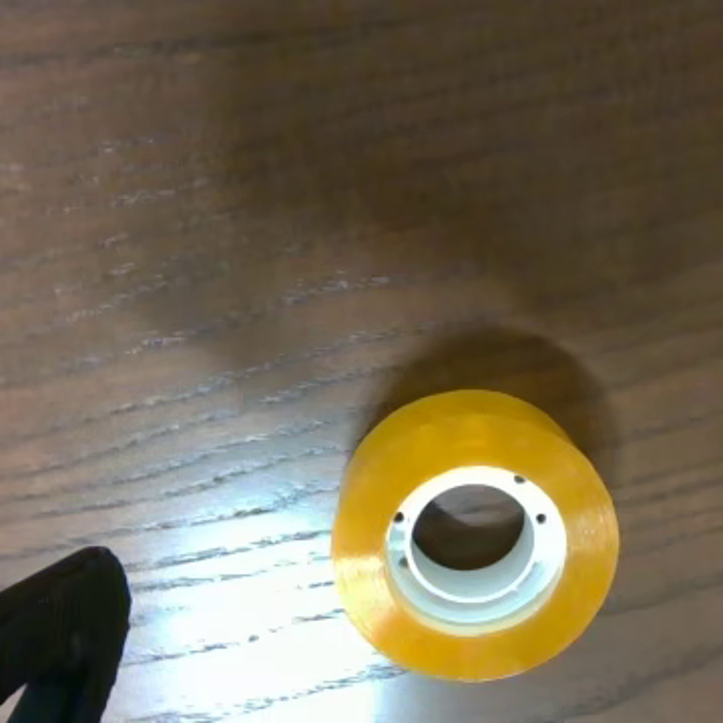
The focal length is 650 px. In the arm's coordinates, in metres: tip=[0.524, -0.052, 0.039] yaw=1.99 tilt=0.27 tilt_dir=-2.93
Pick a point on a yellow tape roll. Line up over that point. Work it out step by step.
Yellow tape roll: pixel (468, 625)
Going straight down, the gripper lands at: (420, 513)
Offset right in the picture ≈ 0.010 m
Offset up in the picture ≈ -0.024 m
Picture right, in the arm's axes = (cos(yaw), sin(yaw)) = (cos(1.99), sin(1.99)) = (-0.407, 0.913)
Picture up, in the arm's axes = (-sin(yaw), cos(yaw)) = (-0.913, -0.407)
Move = offset right · picture right + offset up · picture up = 0.010 · (-0.407, 0.913) + (-0.024) · (-0.913, -0.407) = (0.018, 0.019) m
Target = tip + move = (0.524, -0.052) + (0.018, 0.019) = (0.542, -0.033) m
Length of the move = √(0.018² + 0.019²) = 0.026 m
Already lined up (within 0.02 m)? 0.026 ≥ 0.02, so no
